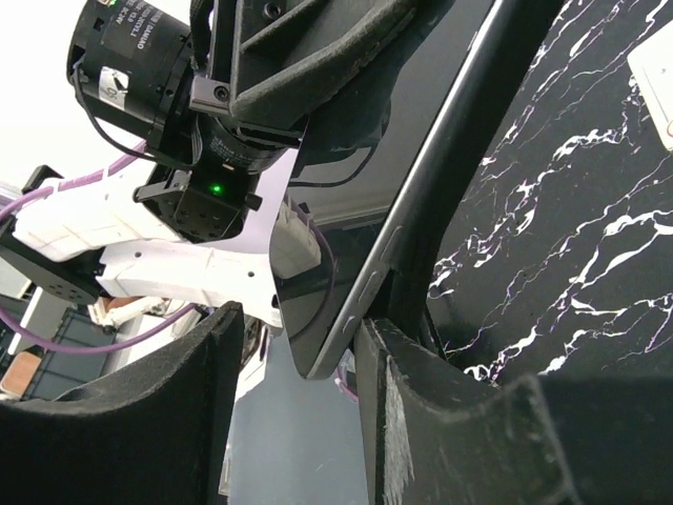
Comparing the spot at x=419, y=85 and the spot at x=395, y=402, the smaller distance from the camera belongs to the spot at x=395, y=402.
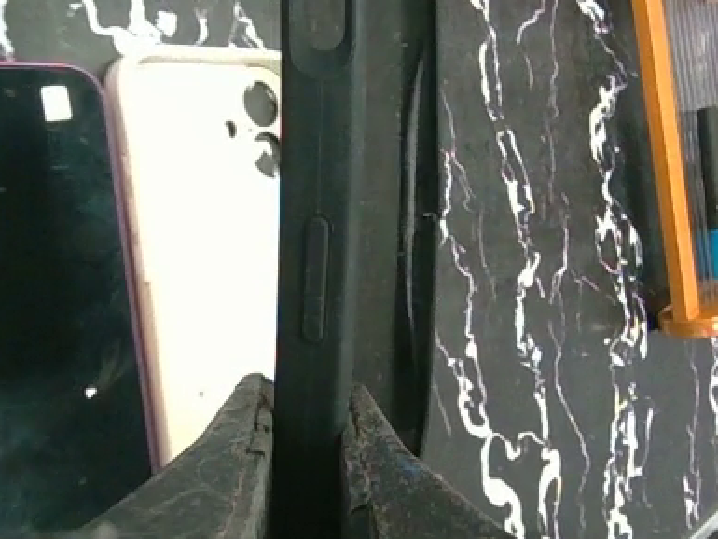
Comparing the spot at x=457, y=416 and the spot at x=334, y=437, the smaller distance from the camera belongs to the spot at x=334, y=437.
